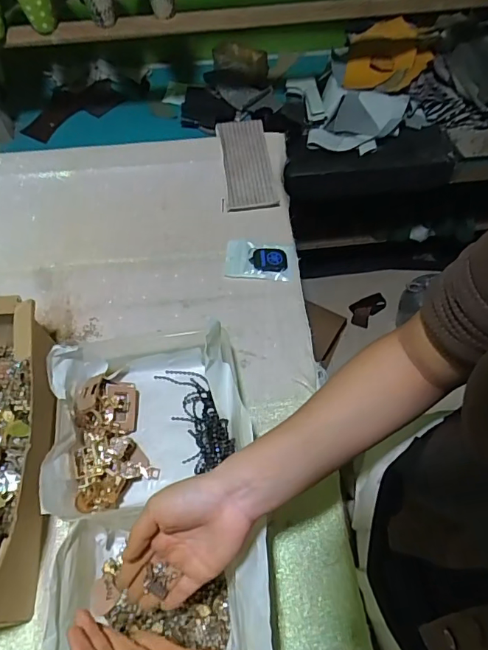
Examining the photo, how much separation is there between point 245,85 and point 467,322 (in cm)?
87.9

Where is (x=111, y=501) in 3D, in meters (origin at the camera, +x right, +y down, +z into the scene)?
(-0.140, 0.187, 0.503)

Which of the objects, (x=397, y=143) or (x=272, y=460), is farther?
(x=397, y=143)

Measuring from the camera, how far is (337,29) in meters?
1.02

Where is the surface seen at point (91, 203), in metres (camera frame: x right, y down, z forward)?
(-0.240, -0.192, 0.750)

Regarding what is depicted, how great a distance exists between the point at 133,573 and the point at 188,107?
35.17 inches

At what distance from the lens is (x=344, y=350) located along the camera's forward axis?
52.37 inches

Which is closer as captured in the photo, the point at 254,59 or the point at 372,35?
the point at 372,35

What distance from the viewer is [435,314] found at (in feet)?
1.16

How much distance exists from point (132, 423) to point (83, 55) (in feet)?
3.02

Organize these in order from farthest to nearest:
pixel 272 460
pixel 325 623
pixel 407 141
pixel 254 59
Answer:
pixel 254 59 → pixel 407 141 → pixel 325 623 → pixel 272 460

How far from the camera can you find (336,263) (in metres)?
1.49

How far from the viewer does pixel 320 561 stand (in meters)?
0.50

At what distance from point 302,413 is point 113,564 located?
26.7 cm

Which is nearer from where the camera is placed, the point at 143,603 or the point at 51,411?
the point at 143,603

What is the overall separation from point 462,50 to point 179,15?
1.761 feet

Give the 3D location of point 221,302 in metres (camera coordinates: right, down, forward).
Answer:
(-0.031, -0.031, 0.654)

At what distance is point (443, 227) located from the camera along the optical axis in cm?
127.9

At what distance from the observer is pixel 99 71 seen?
3.540 ft

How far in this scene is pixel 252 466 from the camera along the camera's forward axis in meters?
0.37

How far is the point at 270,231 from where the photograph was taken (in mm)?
763

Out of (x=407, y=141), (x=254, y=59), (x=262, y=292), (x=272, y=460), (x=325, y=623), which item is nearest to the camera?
(x=272, y=460)

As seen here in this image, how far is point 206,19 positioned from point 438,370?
0.70m
